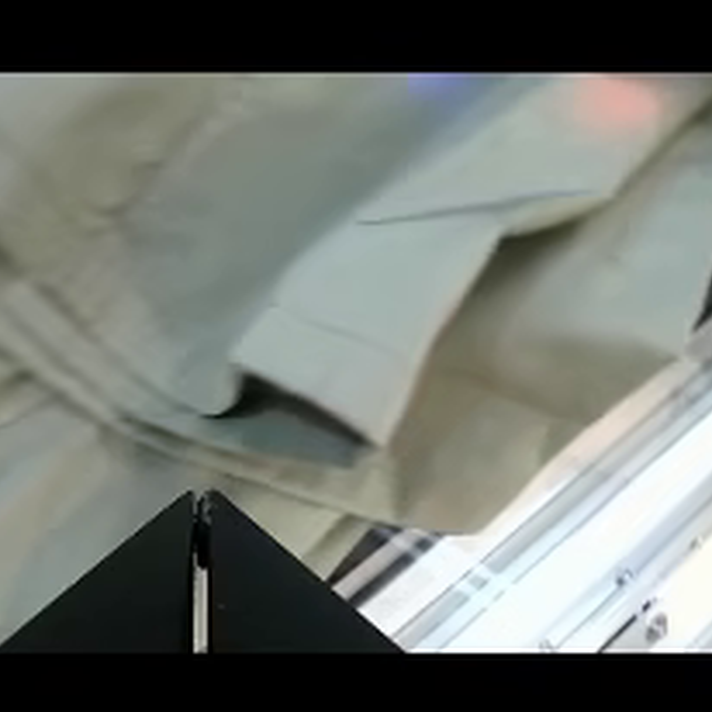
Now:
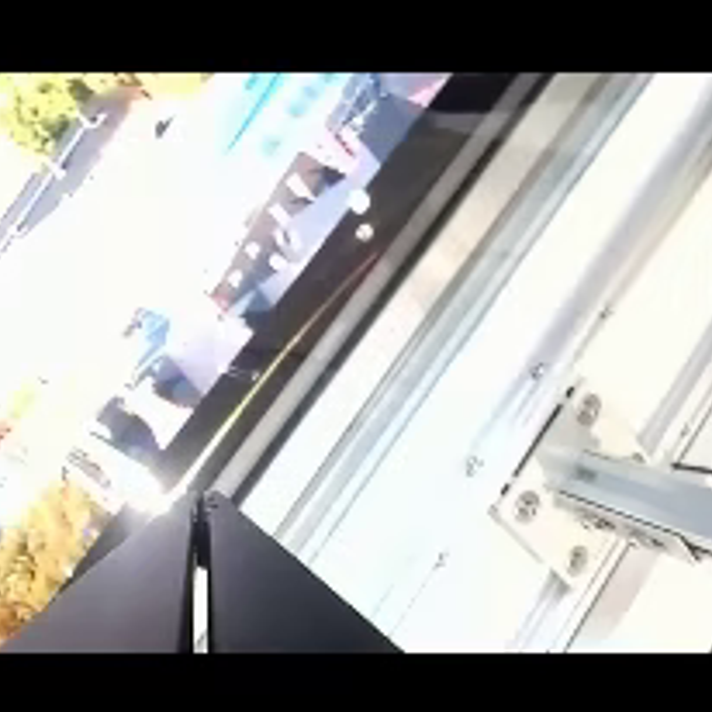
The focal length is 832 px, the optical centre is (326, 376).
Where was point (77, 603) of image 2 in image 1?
on the gripper
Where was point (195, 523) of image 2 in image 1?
on the gripper
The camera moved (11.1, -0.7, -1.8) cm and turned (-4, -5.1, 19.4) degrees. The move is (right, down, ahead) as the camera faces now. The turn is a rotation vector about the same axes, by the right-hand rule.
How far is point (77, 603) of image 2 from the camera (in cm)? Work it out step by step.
In image 1: it moves with the camera, so can't triangulate
Estimated depth ≈ 11.0 cm
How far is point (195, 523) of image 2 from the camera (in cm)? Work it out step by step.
In image 1: it moves with the camera, so can't triangulate
Estimated depth ≈ 14.4 cm
